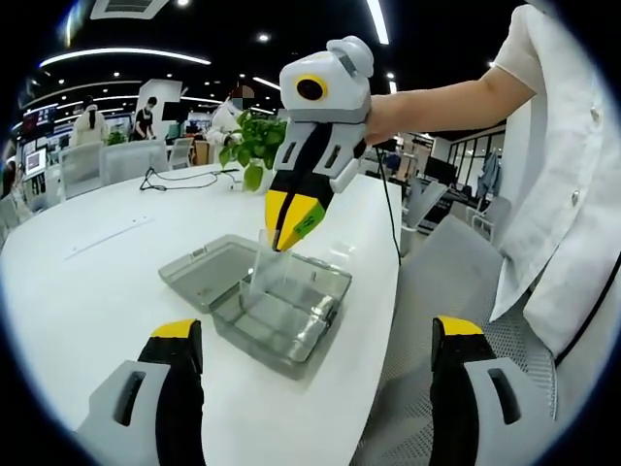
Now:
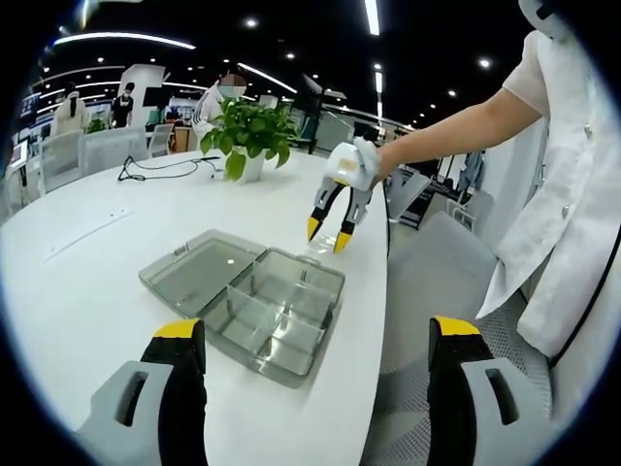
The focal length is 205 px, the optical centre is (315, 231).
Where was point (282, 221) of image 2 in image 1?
hidden
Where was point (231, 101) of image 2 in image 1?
[247, 115]
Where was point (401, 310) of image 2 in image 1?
[409, 311]
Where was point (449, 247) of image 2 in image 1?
[457, 247]
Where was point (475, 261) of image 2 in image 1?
[481, 259]
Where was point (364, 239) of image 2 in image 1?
[375, 243]
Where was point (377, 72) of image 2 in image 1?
[391, 81]
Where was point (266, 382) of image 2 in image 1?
[271, 372]
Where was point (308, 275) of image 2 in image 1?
[317, 275]
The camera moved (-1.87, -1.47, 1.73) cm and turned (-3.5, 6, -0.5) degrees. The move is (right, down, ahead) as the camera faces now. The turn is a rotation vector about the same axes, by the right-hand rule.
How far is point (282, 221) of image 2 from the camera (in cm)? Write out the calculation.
Match in image 1: hidden, so can't triangulate
Depth ≈ 47.9 cm
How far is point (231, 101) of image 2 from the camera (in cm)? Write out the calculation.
Match in image 1: (247, 115)
Lens distortion: too large to triangulate
Depth ≈ 57.4 cm
